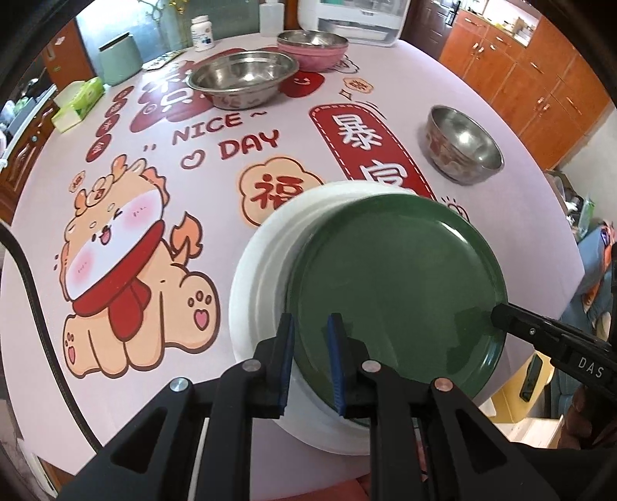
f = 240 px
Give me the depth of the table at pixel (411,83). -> I'd say 33.9 cm.
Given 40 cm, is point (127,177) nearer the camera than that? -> Yes.
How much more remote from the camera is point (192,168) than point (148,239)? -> Just about 3.1 cm.
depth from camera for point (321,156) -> Approximately 23.7 cm.
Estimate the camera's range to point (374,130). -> It's about 26.3 cm away.
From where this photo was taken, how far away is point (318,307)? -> Somewhere near 14.1 cm.
